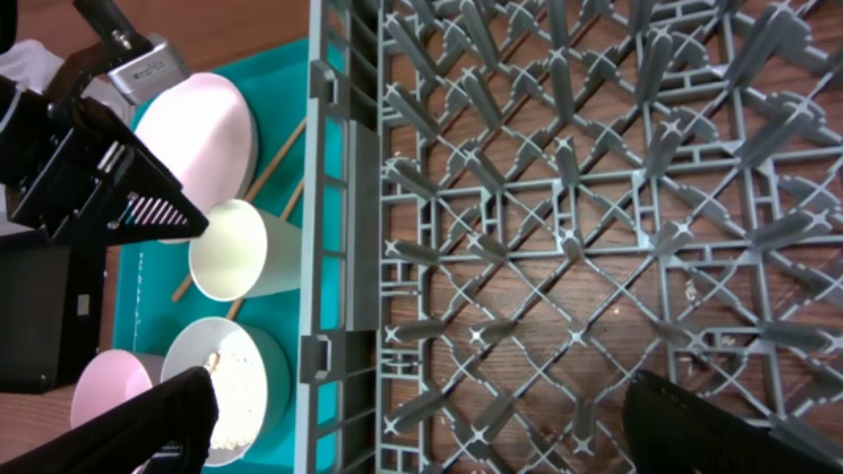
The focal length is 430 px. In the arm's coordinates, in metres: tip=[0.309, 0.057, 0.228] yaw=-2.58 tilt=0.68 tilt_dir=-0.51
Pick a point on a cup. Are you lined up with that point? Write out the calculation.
Cup: pixel (237, 250)
Going straight down, the gripper lands at: (533, 329)
Gap right in the image ≈ -0.210 m
Gap up in the image ≈ 0.057 m
Image right, in the arm's axes = (cos(yaw), sin(yaw)) = (cos(-2.58), sin(-2.58)) = (-0.846, -0.533)
Image up, in the arm's axes = (-sin(yaw), cos(yaw)) = (0.533, -0.846)
Move = gap right · image right + gap up · image up = -0.210 · (-0.846, -0.533) + 0.057 · (0.533, -0.846) = (0.208, 0.064) m
New position = tip + move = (0.309, 0.057) + (0.208, 0.064) = (0.517, 0.121) m
Length of the move = √(0.208² + 0.064²) = 0.218 m
Lined up (within 0.02 m)? 0.218 ≥ 0.02, so no
